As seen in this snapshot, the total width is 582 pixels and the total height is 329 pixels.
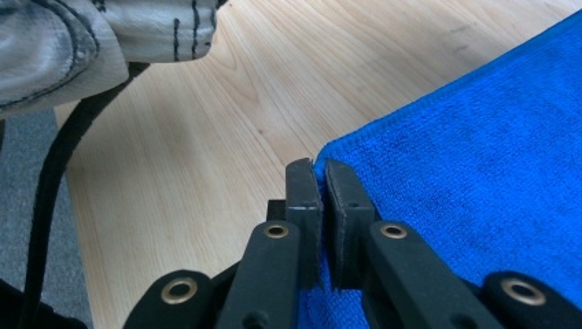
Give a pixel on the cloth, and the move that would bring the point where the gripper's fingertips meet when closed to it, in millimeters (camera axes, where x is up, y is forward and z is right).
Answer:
(479, 158), offset (10, 48, 94)

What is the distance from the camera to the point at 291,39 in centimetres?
25.4

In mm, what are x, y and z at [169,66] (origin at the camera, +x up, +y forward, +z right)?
(78, 237, -96)

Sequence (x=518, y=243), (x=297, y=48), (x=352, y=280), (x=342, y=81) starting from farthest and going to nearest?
(x=297, y=48) → (x=342, y=81) → (x=518, y=243) → (x=352, y=280)

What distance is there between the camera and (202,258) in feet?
0.499

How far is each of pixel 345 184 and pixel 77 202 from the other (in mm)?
163

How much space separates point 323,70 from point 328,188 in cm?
16.1

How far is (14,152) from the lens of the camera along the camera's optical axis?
3.475 feet

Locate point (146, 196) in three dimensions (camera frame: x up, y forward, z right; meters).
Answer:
(-0.019, 0.172, -0.084)

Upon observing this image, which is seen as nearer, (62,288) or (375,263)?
(375,263)

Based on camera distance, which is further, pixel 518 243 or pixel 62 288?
pixel 62 288

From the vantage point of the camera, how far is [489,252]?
0.137m

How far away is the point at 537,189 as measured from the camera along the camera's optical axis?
16.0cm

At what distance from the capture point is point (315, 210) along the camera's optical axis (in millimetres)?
77

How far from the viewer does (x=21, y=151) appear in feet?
3.493

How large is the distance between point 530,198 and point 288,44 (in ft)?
0.649

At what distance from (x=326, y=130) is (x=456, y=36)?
0.157 m

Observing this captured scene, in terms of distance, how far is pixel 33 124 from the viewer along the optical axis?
113.8 centimetres
